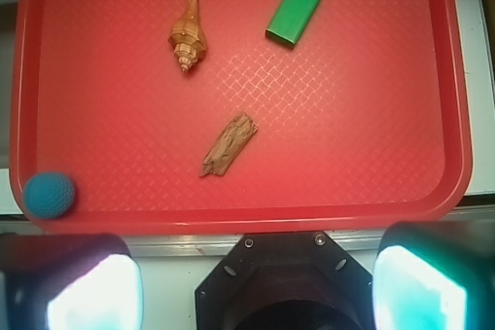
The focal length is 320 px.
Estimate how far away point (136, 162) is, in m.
0.294
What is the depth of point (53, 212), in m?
0.272
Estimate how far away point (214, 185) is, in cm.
28.9
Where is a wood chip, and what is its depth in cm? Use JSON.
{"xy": [228, 146], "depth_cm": 27.9}
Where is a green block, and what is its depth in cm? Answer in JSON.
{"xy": [295, 13], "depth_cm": 28.8}
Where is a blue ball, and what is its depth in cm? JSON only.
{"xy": [50, 194], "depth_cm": 26.9}
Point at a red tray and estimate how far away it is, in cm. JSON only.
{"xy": [441, 42], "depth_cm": 28.8}
